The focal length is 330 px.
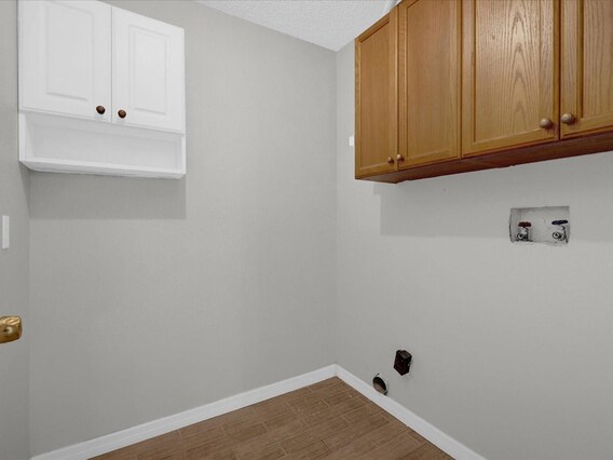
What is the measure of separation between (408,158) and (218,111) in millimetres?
1349

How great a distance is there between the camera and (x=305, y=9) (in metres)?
2.19

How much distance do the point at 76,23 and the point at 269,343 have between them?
7.28 ft

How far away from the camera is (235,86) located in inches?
91.2

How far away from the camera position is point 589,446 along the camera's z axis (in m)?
1.30

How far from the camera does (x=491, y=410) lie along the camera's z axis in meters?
1.65

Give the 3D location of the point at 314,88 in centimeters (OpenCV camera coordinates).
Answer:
(7, -115, 265)

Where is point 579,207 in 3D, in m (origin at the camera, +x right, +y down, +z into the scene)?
(1.14, -0.09, 1.31)

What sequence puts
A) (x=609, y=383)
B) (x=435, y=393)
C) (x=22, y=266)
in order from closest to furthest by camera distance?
(x=609, y=383) < (x=22, y=266) < (x=435, y=393)

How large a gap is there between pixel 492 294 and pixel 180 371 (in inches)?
76.5

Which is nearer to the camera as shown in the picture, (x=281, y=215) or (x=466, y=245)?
(x=466, y=245)

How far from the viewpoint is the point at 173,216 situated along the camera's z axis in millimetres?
2117

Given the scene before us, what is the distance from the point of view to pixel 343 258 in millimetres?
2733

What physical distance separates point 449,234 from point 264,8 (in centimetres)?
191

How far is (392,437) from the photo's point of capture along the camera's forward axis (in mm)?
1997

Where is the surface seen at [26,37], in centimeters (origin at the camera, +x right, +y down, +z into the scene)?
(-127, -88, 154)

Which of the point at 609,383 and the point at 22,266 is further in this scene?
the point at 22,266

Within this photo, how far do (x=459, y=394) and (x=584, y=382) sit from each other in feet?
2.14

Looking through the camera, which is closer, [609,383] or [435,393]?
[609,383]

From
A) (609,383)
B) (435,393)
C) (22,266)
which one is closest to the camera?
(609,383)

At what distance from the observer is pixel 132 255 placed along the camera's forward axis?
2.01 metres

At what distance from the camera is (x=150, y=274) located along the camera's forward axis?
2.06m

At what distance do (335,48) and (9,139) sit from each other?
2.26 metres
